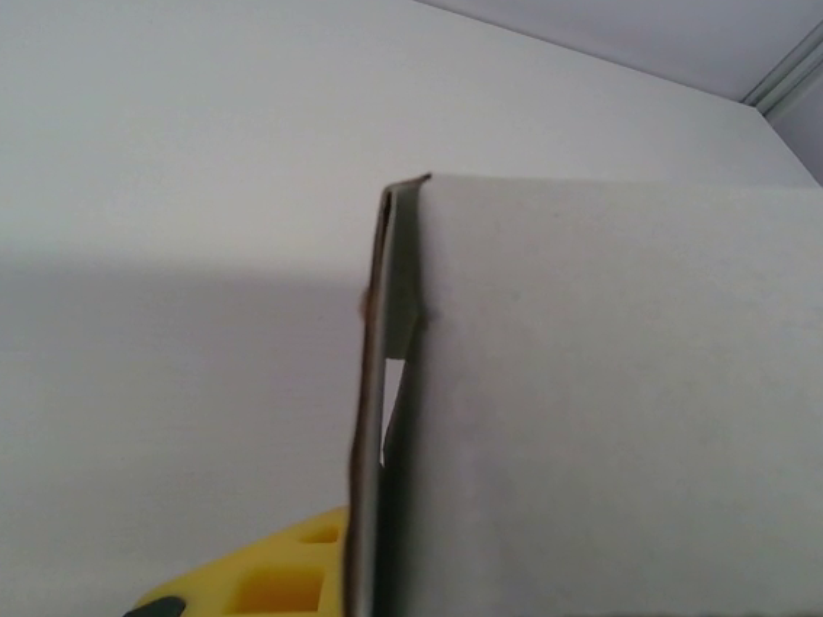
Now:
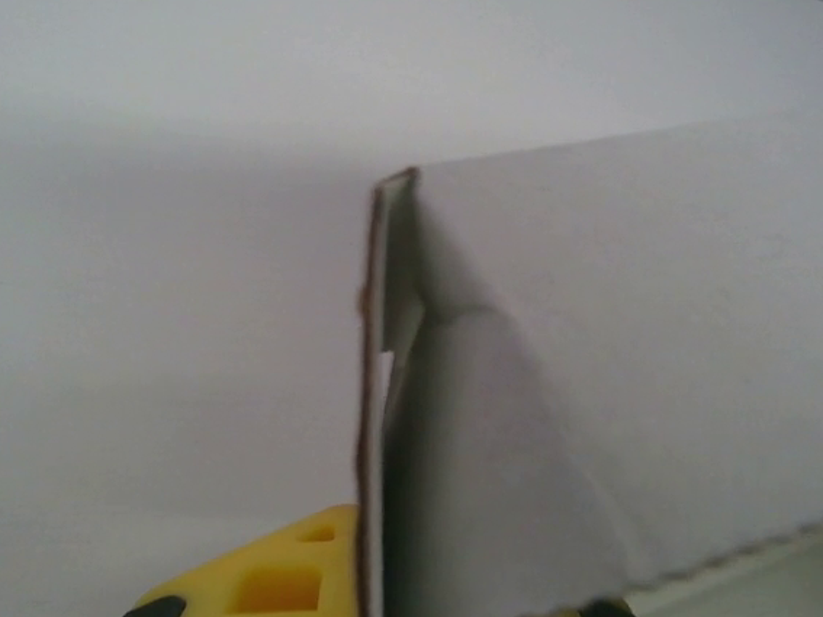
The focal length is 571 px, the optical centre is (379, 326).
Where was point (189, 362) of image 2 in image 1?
[176, 406]
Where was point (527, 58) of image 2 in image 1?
[434, 136]
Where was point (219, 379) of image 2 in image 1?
[204, 418]
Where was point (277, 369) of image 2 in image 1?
[254, 406]
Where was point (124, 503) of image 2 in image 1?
[130, 532]
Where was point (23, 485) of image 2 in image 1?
[38, 525]
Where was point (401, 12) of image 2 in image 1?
[325, 105]
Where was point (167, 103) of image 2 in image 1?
[134, 191]
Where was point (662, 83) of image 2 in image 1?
[547, 149]
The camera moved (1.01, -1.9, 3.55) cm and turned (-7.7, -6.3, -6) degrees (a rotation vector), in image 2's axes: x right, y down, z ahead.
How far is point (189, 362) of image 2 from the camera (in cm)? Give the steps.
In image 1: (176, 406)
Lens distortion: small
With the camera's turn undone = (176, 406) rotated by (7.7, 6.3, 6) degrees = (243, 310)
Disparity in x = 243 - 189 = 54 px
Pixels from centre = 243 - 379 = -136 px
Depth = (focal length * move right - pixels from centre * move ahead) / disparity = (571 * 1.01 - (-136) * 3.55) / 54 = (576.71 - (-482.8)) / 54 = 1059.51 / 54 = 19.6 cm
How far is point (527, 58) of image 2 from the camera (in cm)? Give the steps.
In image 1: (434, 136)
Lens distortion: small
With the camera's turn undone = (434, 136) rotated by (7.7, 6.3, 6) degrees = (529, 52)
Disparity in y = 52 - 58 = -6 px, too small to triangulate
Estimated depth ~ 33.7 cm
